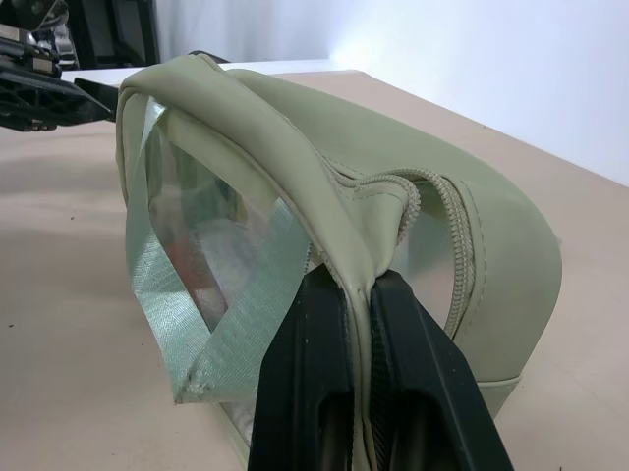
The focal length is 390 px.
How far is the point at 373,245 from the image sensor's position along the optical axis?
0.280 feet

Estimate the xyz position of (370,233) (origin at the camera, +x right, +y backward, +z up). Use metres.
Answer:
(0.014, -0.088, 0.001)

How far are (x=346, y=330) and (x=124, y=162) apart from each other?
184mm

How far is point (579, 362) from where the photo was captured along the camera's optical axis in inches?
9.84

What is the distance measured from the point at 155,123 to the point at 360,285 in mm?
133

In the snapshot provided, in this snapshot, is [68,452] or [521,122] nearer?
[68,452]

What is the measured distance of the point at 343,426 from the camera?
6.1 centimetres

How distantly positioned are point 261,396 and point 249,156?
0.248ft

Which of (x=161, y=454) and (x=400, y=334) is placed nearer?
(x=400, y=334)

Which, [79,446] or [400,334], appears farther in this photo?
[79,446]

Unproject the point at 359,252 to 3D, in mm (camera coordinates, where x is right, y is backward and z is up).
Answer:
(10, -81, -4)

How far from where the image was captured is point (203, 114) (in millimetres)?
131

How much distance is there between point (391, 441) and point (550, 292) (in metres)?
0.08

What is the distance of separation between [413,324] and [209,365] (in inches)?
2.79

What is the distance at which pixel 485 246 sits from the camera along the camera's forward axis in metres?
0.09

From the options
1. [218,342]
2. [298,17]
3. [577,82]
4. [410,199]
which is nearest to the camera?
[410,199]

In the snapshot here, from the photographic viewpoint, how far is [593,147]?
0.52 m

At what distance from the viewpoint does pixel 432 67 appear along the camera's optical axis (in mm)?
691

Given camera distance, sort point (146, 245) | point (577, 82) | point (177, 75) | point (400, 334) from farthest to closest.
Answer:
1. point (577, 82)
2. point (146, 245)
3. point (177, 75)
4. point (400, 334)

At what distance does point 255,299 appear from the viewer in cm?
11.1

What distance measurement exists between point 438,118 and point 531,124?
0.459 ft

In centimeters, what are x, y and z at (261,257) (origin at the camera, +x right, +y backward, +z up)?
(-1.3, -10.9, -0.6)

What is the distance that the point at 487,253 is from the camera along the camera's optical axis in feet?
0.30
